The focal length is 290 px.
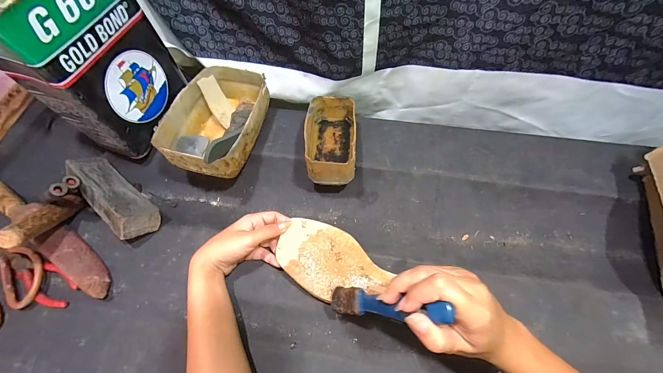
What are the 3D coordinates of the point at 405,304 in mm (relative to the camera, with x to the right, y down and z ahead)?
(57, 91, 221)

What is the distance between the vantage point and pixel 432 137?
46.7 cm

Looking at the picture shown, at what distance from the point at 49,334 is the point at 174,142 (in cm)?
28.8

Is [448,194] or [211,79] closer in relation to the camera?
[448,194]

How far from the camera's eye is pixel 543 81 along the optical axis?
0.59 metres

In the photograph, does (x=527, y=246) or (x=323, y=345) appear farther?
(x=527, y=246)

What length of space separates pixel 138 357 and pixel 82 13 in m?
0.41

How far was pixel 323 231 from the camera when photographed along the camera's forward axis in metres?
0.38

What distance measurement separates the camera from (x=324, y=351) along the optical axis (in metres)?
0.34

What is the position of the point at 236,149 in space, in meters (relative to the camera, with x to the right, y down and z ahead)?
(-0.135, -0.053, 0.410)

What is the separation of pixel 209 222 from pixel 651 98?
0.87 metres

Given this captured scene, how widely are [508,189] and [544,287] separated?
0.14m

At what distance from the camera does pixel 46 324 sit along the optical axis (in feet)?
1.20

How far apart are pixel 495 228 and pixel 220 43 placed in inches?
25.21

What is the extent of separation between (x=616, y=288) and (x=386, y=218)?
0.984ft

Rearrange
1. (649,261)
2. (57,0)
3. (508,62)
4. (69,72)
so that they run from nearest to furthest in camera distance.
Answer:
(57,0)
(69,72)
(649,261)
(508,62)

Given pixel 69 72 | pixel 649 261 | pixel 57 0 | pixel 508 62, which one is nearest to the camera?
pixel 57 0

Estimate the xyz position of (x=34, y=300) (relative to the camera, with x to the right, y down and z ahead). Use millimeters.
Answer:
(-383, 148, 371)

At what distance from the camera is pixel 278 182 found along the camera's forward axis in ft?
1.56

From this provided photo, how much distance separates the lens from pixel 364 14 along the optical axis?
496mm

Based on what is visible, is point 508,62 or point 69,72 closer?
point 69,72

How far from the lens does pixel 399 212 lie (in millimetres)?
446

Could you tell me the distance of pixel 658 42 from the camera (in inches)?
19.02
